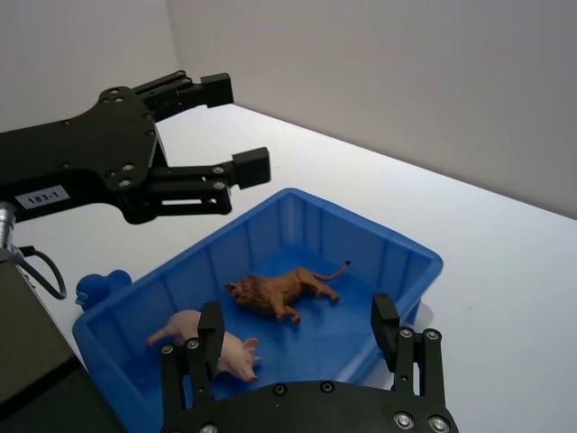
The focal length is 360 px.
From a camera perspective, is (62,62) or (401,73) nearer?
(401,73)

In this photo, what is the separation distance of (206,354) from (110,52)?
798 mm

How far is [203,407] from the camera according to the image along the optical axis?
0.107m

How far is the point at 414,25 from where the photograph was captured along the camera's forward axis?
1.545 feet

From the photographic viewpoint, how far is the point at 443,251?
15.96 inches

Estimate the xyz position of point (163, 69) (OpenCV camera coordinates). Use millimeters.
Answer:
(-295, -355, 847)

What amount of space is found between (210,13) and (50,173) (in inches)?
26.82

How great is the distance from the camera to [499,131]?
462 mm

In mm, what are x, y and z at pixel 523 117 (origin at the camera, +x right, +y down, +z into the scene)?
(294, -123, 437)

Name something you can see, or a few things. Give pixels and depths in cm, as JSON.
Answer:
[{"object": "brown doll", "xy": [281, 290], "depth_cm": 32.8}, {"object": "box", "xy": [271, 217], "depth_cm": 37.6}]

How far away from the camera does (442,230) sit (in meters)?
0.434

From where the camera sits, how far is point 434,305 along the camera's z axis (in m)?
0.346

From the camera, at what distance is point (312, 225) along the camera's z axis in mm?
383

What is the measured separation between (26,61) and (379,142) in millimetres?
650

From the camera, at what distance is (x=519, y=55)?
1.343ft

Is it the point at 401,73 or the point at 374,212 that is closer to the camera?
the point at 374,212

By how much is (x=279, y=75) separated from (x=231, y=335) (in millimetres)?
529

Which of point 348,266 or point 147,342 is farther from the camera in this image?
point 348,266
